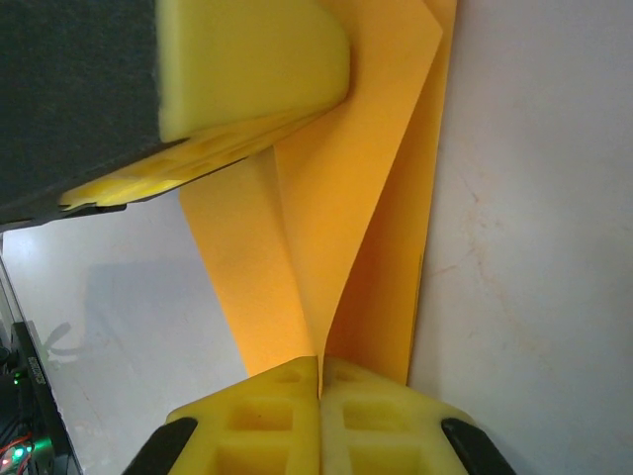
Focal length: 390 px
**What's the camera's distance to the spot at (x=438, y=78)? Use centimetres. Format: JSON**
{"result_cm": 7.5}

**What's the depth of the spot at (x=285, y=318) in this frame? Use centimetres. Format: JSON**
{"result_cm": 10.7}

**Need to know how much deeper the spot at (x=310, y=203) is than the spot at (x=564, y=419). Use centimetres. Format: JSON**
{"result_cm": 3.2}

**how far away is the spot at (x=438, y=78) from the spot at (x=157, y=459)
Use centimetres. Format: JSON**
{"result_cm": 7.9}

